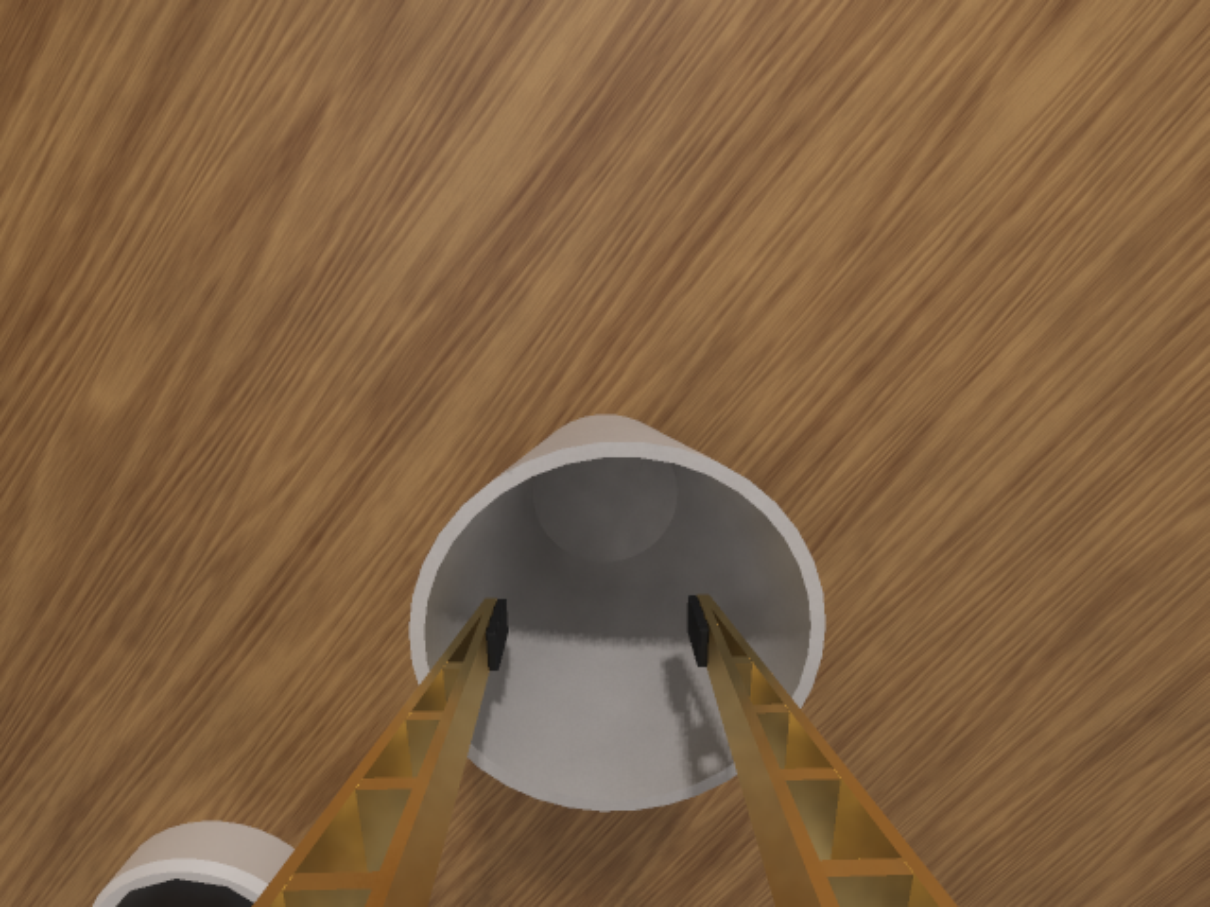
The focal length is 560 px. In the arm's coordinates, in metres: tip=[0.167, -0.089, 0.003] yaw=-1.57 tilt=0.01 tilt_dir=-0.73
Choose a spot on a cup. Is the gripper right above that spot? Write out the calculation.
Cup: at (615, 613)
Where the gripper would land: (594, 502)
Offset right in the image ≈ 0.007 m
Offset up in the image ≈ -0.028 m
Image right, in the arm's axes = (cos(yaw), sin(yaw)) = (cos(-1.57), sin(-1.57)) = (0.001, -1.000)
Image up, in the arm's axes = (-sin(yaw), cos(yaw)) = (1.000, 0.001)
Move = offset right × image right + offset up × image up = 0.007 × (0.001, -1.000) + (-0.028) × (1.000, 0.001) = (-0.028, -0.007) m
New position = tip + move = (0.167, -0.089) + (-0.028, -0.007) = (0.139, -0.096) m
Length of the move = √((-0.028)² + (-0.007)²) = 0.029 m
Lined up (within 0.02 m)? 0.029 ≥ 0.02, so no
